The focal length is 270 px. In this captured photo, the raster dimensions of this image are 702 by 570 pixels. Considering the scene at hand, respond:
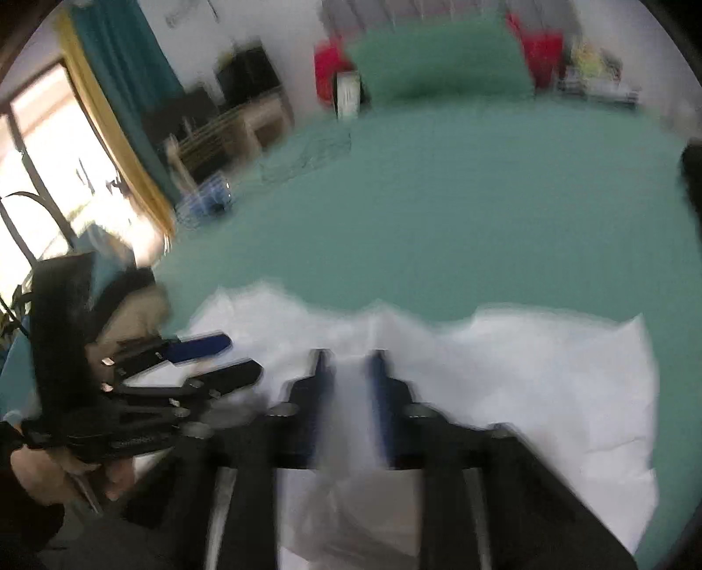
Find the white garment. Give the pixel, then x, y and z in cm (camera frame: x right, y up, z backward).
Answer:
[526, 373], at (11.4, -5.2, -13.9)

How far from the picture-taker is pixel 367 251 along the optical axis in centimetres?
31.1

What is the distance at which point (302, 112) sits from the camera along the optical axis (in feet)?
5.365

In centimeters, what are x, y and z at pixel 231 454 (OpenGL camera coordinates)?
(-3.7, -5.2, -6.9)

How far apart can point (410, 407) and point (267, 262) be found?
337 millimetres

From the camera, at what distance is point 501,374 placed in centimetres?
14.7

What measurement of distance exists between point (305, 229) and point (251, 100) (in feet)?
5.392

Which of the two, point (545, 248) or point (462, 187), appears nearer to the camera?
point (545, 248)

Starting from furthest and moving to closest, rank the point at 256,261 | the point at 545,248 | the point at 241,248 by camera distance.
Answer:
1. the point at 241,248
2. the point at 256,261
3. the point at 545,248

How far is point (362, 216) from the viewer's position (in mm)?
370

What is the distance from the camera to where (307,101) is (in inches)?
61.33

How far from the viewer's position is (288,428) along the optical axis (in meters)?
0.083

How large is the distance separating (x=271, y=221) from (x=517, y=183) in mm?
419

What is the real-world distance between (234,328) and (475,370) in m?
0.246

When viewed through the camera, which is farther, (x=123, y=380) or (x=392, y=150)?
(x=392, y=150)

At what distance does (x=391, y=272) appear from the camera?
0.899ft

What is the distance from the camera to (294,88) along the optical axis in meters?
1.494

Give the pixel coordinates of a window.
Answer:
(52, 175)

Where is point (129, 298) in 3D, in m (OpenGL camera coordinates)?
(-0.380, -0.013, -0.356)
